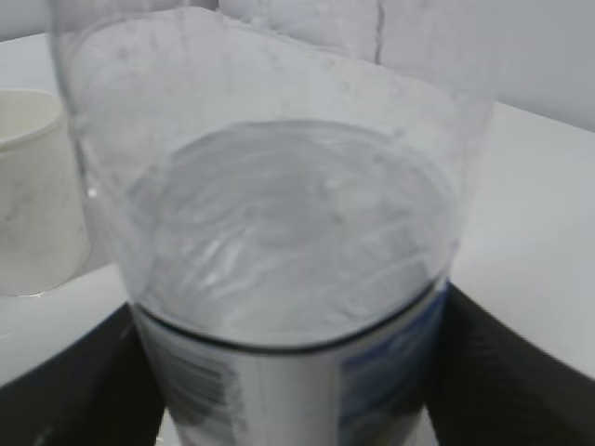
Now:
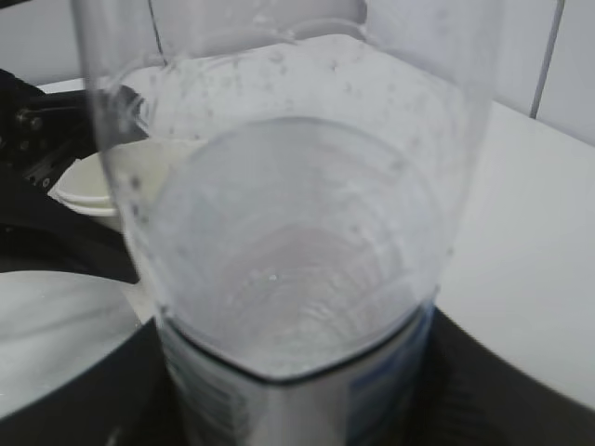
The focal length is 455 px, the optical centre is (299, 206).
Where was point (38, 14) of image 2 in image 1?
out of view
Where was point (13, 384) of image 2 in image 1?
out of view
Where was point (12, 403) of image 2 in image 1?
out of view
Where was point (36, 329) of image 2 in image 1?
out of view
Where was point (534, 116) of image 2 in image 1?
[376, 61]
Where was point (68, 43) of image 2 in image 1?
out of view
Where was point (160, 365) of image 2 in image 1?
on the gripper
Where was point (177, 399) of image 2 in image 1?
on the gripper
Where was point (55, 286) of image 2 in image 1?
out of view
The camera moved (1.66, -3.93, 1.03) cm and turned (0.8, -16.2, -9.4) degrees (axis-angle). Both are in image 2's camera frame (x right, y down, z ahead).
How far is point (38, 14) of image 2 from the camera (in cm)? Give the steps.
Same point in image 1: out of view, so can't triangulate
Depth by eye ≈ 59.9 cm
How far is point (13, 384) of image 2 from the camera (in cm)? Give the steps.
Same point in image 1: out of view, so can't triangulate
Depth by eye ≈ 24.1 cm
